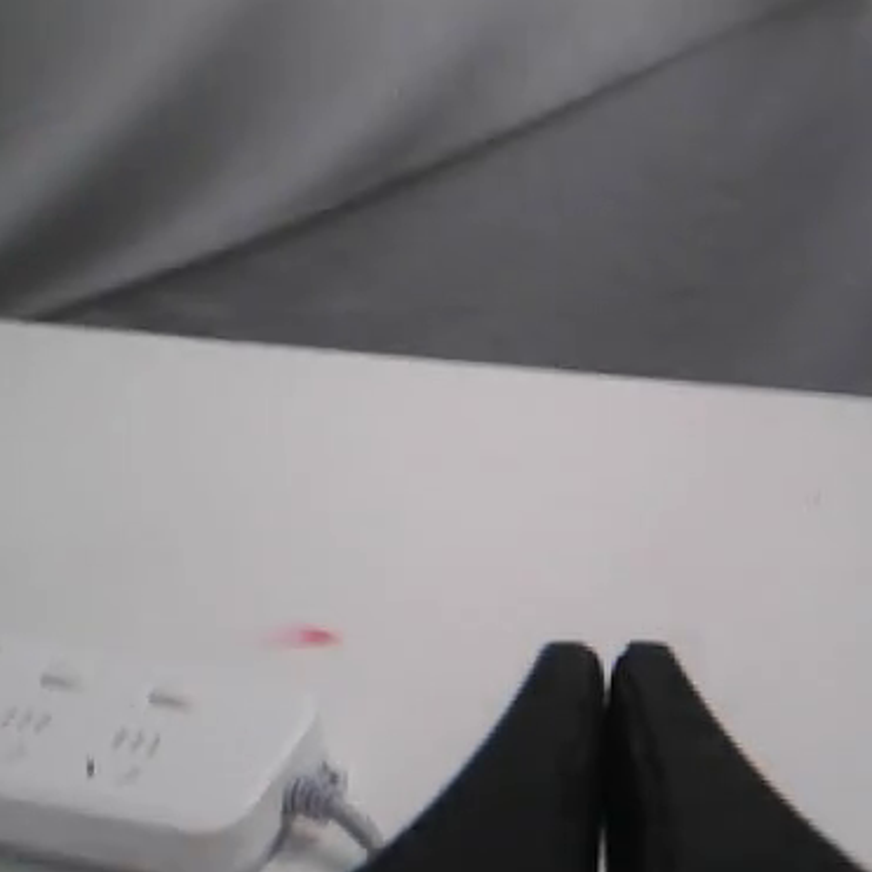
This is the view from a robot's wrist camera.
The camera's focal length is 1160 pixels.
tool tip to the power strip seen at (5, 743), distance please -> Estimated at 0.314 m.
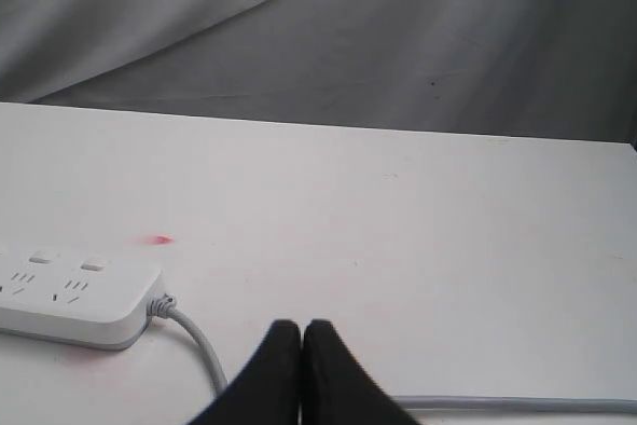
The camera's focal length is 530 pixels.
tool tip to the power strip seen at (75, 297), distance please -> Estimated at 0.274 m.
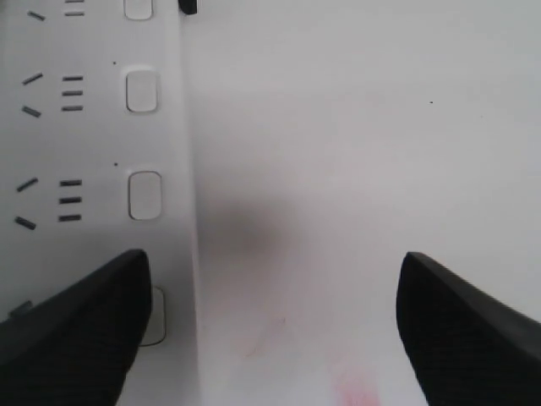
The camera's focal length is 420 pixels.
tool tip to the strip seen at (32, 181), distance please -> Estimated at 0.096 m.
